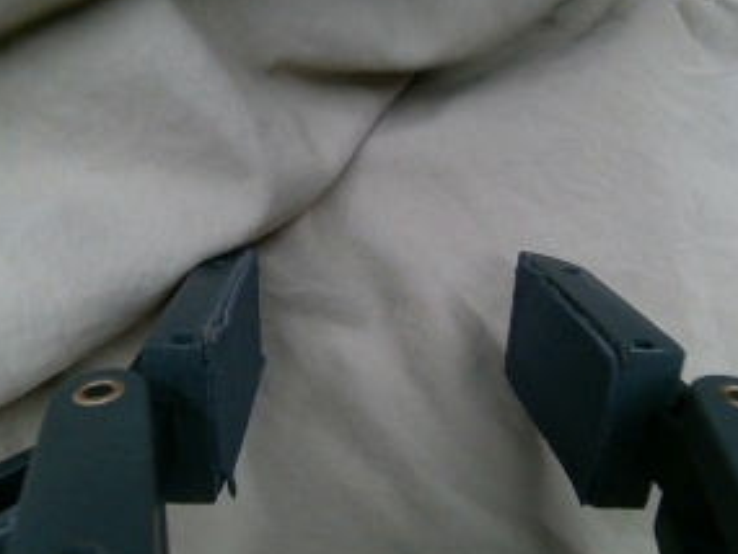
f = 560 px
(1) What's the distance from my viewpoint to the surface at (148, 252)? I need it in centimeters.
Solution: 9.3 cm
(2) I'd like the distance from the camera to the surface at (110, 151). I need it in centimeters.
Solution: 9.3 cm
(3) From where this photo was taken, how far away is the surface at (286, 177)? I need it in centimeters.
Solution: 10.6 cm
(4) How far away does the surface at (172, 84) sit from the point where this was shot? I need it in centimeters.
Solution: 9.3 cm
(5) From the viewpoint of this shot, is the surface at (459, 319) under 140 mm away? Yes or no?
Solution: yes
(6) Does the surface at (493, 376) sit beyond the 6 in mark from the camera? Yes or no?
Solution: no
